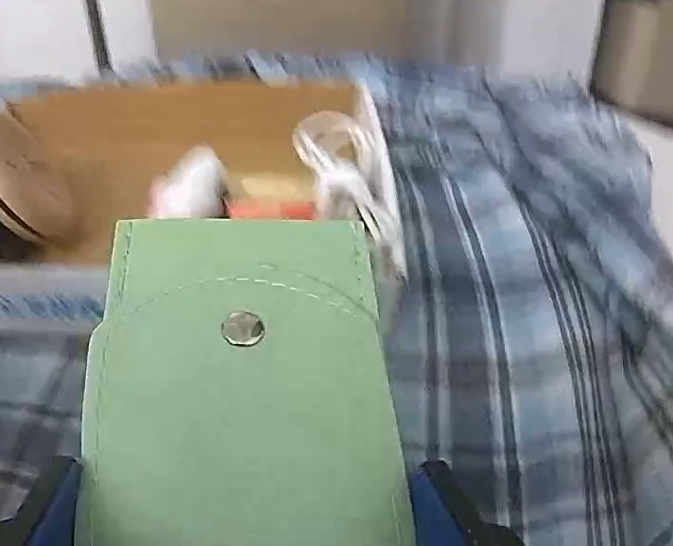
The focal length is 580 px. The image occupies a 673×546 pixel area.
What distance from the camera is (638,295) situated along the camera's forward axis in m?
0.21

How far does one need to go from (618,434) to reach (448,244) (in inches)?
5.04

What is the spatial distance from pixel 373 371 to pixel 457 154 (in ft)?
0.83

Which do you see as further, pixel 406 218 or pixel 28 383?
pixel 406 218

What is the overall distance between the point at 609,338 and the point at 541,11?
1.20m

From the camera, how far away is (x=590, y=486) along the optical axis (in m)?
0.18

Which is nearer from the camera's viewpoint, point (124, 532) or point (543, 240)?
point (124, 532)

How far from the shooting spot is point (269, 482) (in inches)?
4.36

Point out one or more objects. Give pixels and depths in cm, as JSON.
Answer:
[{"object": "flat green pouch", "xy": [240, 415], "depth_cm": 11.8}, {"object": "open cardboard box", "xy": [31, 298], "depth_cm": 20.4}, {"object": "blue plaid cloth", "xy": [547, 349], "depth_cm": 23.1}]

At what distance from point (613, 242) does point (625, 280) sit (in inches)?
0.90

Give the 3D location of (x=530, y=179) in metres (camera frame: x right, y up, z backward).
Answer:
(0.106, 0.051, -0.301)

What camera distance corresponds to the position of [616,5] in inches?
47.81

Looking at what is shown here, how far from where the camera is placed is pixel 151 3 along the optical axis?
104.9cm

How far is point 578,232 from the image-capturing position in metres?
0.26

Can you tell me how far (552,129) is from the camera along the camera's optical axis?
1.004 ft

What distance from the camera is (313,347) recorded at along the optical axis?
0.13m

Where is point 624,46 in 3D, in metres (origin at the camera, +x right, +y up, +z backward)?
(0.745, 0.573, -1.265)

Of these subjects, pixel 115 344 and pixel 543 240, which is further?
pixel 543 240
